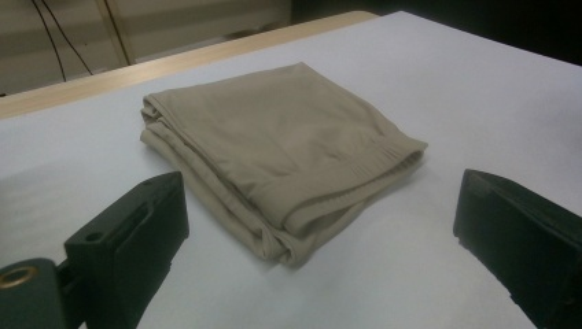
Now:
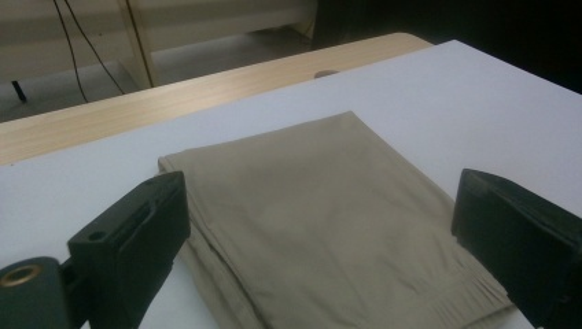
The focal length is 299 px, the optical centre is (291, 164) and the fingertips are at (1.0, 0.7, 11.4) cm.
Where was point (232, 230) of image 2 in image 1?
[201, 132]
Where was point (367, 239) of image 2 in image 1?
[305, 134]
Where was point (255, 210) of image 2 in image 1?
[220, 121]
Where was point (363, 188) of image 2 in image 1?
[306, 107]
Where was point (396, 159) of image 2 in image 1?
[334, 88]
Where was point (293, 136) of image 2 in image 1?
[250, 76]
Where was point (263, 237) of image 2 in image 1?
[224, 135]
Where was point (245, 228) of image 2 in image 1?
[211, 131]
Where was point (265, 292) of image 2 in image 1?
[223, 160]
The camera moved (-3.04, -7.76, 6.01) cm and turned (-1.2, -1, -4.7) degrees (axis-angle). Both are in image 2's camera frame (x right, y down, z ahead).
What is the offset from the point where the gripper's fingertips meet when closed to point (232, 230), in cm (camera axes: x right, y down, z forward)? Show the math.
Same point in image 1: (201, 132)
Lens distortion: small
With the camera's turn undone = (201, 132) rotated by (1.2, 1, 4.7) degrees = (210, 119)
Disparity in y = 119 - 230 = -111 px
Pixels from centre = 119 - 164 = -45 px
Depth = (focal length · move down - pixels from centre · move ahead) / disparity = (299 · (-7.76) - (-45) · 6.01) / (-111) = (-2320.24 - (-270.45)) / (-111) = -2049.79 / (-111) = 18.5 cm
Right of the camera = (x - centre x) · depth / focal length = (232 - 291) · 18.5 / 299 = -3.7 cm
Down from the camera = (y - centre y) · depth / focal length = (230 - 164) · 18.5 / 299 = 4.1 cm
Offset = (right, down, depth) - fingertips = (-3.7, 4.1, 18.5) - (1.0, 0.7, 11.4) = (-4.7, 3.4, 7.1) cm
Between the fingers? no
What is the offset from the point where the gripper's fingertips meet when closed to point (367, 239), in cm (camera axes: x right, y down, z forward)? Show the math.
Same point in image 1: (305, 134)
Lens distortion: small
With the camera's turn undone = (305, 134) rotated by (1.2, 1, 4.7) degrees = (313, 129)
Disparity in y = 129 - 239 = -110 px
Pixels from centre = 129 - 164 = -35 px
Depth = (focal length · move down - pixels from centre · move ahead) / disparity = (299 · (-7.76) - (-35) · 6.01) / (-110) = (-2320.24 - (-210.35)) / (-110) = -2109.89 / (-110) = 19.2 cm
Right of the camera = (x - centre x) · depth / focal length = (367 - 291) · 19.2 / 299 = 4.9 cm
Down from the camera = (y - centre y) · depth / focal length = (239 - 164) · 19.2 / 299 = 4.8 cm
Offset = (right, down, depth) - fingertips = (4.9, 4.8, 19.2) - (1.0, 0.7, 11.4) = (3.9, 4.1, 7.8) cm
Between the fingers? no
